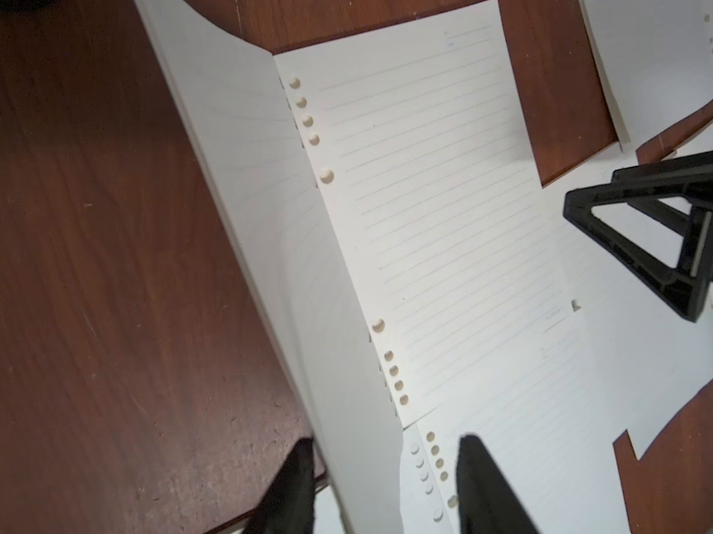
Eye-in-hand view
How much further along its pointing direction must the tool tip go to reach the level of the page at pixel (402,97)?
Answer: Roughly 18.3cm.
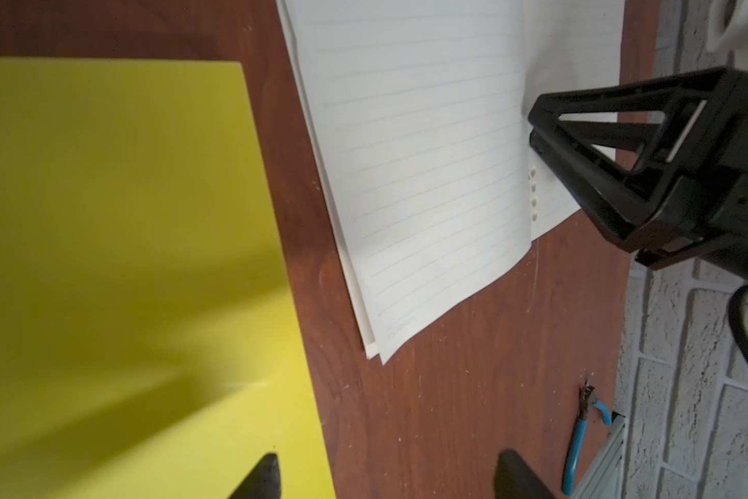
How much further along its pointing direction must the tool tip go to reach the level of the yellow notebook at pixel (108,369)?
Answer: Roughly 1.0cm.
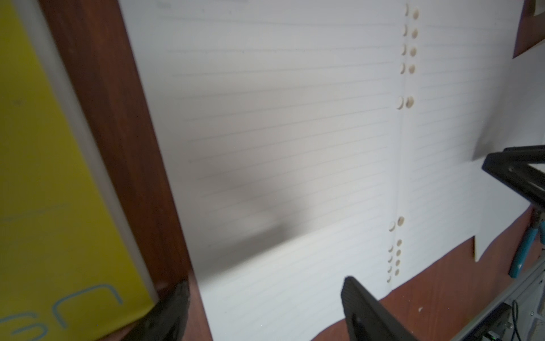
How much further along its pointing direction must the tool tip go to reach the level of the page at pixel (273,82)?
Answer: Roughly 3.8cm.
